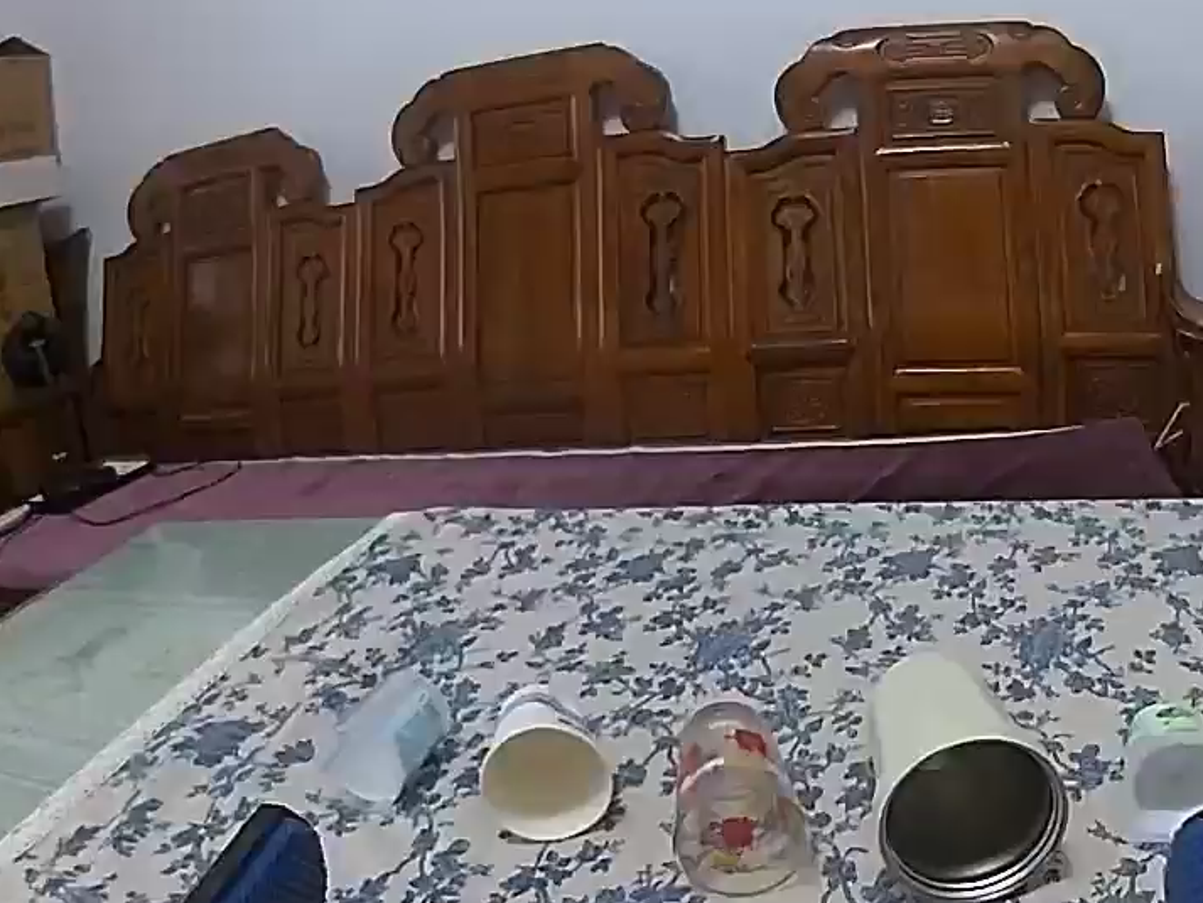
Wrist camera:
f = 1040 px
Split the photo with one vertical cut so the white paper cup at [540, 775] and the large cream metal cup at [971, 805] land in different parts: is the large cream metal cup at [971, 805] in the right or left part?

Right

With x increasing to the right across the image, is the x-coordinate of the white paper cup at [540, 775] less than that of the large cream metal cup at [971, 805]?

Yes

